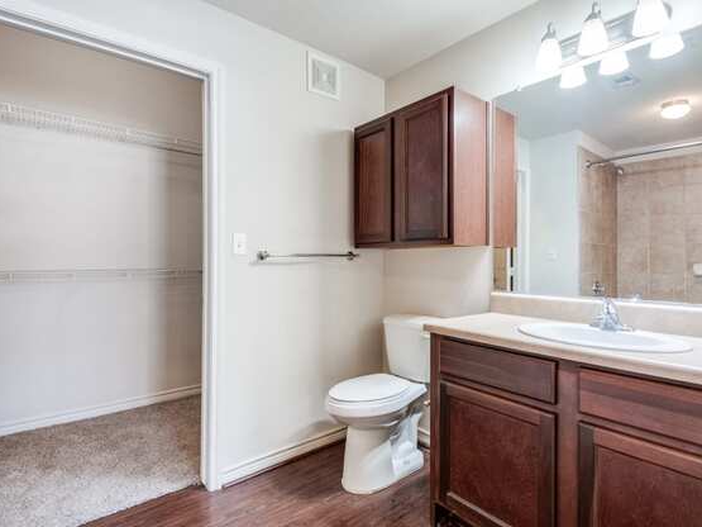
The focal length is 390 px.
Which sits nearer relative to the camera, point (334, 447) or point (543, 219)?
point (543, 219)

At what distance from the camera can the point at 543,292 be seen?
187 cm

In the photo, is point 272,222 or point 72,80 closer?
point 272,222

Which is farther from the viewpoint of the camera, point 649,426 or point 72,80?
point 72,80

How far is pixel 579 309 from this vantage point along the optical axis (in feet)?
5.62

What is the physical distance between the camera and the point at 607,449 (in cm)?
112

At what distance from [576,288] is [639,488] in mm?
890

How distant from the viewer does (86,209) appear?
9.25ft

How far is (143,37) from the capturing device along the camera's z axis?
176cm

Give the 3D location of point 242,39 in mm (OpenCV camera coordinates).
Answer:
(-557, -1150, 2056)

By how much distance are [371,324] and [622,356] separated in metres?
1.69

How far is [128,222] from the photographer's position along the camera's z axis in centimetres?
299

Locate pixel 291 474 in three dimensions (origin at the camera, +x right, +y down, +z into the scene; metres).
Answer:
(-0.31, 1.11, 2.10)

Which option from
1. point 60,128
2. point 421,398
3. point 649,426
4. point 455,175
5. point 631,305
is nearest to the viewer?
point 649,426

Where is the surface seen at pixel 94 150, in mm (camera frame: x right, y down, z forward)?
(-1787, -791, 2831)

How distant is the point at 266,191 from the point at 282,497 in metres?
1.52

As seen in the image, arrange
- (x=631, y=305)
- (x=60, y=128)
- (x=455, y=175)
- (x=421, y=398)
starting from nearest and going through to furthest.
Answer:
1. (x=631, y=305)
2. (x=455, y=175)
3. (x=421, y=398)
4. (x=60, y=128)

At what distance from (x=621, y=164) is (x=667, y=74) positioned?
0.36 metres

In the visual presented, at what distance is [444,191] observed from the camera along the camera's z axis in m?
1.88

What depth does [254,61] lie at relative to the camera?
6.91ft

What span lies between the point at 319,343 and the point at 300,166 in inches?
41.5

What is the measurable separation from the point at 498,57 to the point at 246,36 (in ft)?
4.32

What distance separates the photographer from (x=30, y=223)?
104 inches
